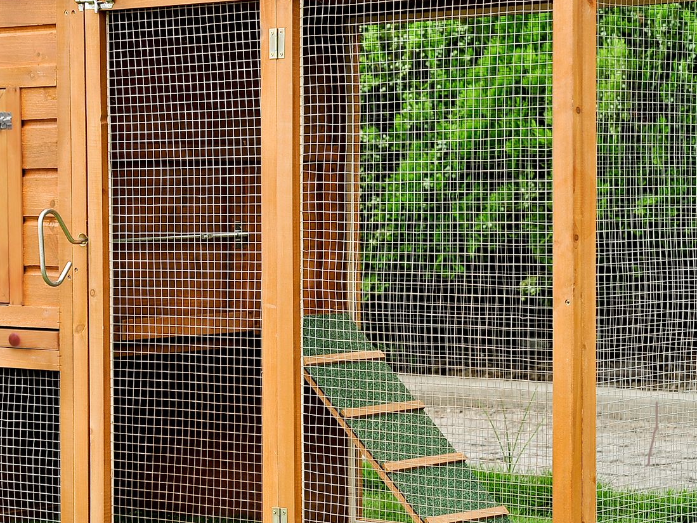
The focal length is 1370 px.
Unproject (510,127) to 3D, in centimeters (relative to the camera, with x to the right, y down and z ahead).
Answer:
(76, -63, 647)

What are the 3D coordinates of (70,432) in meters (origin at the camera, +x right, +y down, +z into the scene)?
(-0.97, 0.60, 4.76)

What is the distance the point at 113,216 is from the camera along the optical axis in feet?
15.7

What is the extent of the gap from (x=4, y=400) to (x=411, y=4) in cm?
223

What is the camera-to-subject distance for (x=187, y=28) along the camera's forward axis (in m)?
5.22

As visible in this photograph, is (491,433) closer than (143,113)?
No

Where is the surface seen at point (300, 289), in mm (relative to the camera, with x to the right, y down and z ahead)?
(-154, 88, 4362)

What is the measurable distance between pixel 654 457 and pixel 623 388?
5.99ft

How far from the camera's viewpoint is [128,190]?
4982 mm

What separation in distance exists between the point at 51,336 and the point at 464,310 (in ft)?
11.7

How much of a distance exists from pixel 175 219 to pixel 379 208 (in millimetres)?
2537

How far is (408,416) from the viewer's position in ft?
16.3

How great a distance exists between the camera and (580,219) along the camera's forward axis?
3824 millimetres

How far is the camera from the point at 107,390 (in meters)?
4.68

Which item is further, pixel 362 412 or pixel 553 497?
pixel 362 412

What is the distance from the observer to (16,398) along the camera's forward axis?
5594mm

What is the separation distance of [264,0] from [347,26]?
992 mm

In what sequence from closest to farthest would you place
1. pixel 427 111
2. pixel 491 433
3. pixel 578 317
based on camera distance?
pixel 578 317 < pixel 427 111 < pixel 491 433

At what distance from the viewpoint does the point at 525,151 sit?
7654 millimetres

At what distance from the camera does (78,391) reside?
15.5ft

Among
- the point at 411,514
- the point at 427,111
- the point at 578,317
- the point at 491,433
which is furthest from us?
the point at 491,433

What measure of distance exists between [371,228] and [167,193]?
58.9 inches

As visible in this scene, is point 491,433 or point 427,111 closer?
point 427,111
